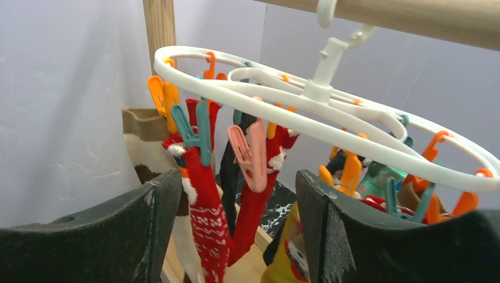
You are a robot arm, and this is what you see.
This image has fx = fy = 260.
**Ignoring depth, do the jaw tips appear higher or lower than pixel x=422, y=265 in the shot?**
higher

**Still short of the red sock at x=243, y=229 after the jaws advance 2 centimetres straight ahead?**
yes

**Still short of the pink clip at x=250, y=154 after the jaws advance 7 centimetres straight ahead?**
no

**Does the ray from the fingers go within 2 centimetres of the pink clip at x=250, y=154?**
no

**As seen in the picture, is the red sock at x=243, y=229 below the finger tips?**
yes

